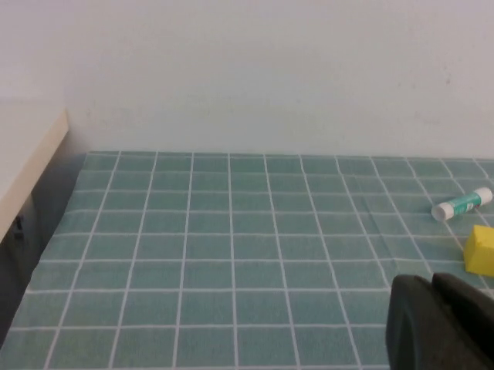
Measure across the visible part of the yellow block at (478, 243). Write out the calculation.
True span: about 4.5 cm
Endpoints: (478, 226), (478, 274)
Span in the image = 274 - 226 = 48 px
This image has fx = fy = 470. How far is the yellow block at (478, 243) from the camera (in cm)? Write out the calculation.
Depth = focal length * true span / span in the image = 470 * 4.5 / 48 = 44.1 cm
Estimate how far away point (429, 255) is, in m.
0.469
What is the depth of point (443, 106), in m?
0.603
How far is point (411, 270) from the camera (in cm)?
44.8
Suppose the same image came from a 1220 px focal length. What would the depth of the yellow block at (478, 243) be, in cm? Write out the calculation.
Depth = focal length * true span / span in the image = 1220 * 4.5 / 48 = 114.4 cm
